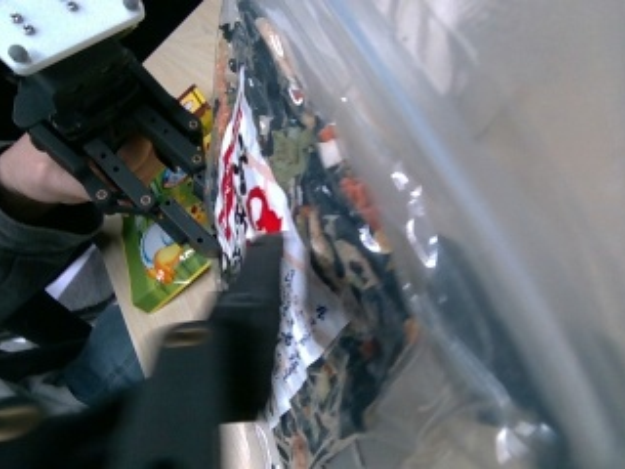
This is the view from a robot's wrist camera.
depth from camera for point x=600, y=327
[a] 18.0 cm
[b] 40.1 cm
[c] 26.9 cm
[a] 18.0 cm

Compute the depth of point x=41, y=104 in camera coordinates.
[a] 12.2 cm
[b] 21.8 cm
[b] 21.8 cm

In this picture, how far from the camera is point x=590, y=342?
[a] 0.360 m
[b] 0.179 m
[b] 0.179 m

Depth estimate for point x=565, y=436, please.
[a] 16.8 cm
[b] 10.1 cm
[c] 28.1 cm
[a] 16.8 cm

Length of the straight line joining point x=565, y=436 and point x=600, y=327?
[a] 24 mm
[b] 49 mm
[b] 49 mm

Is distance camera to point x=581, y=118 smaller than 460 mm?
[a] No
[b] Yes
[b] Yes

